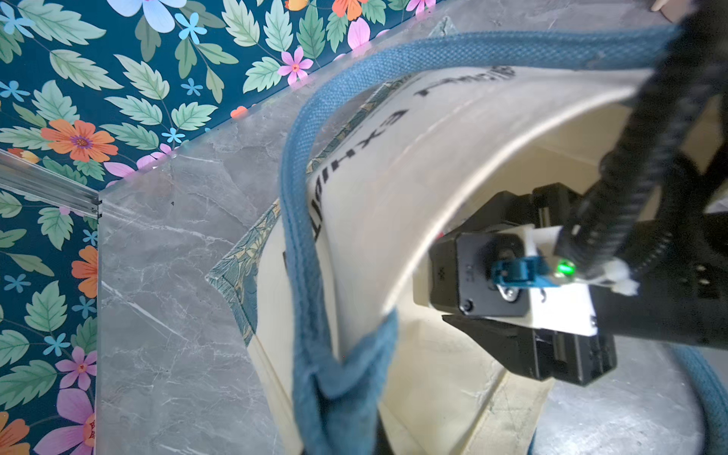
**Question:** please estimate depth for the light blue woven strap handle seen at [337, 391]
A) 0.6 inches
B) 2.7 inches
C) 1.3 inches
**Answer:** B

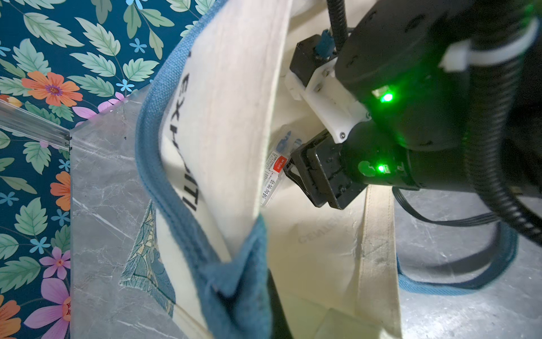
**Question:** please estimate depth for the light blue woven strap handle seen at [447, 291]
A) 4.3 inches
B) 8.7 inches
C) 17.7 inches
**Answer:** B

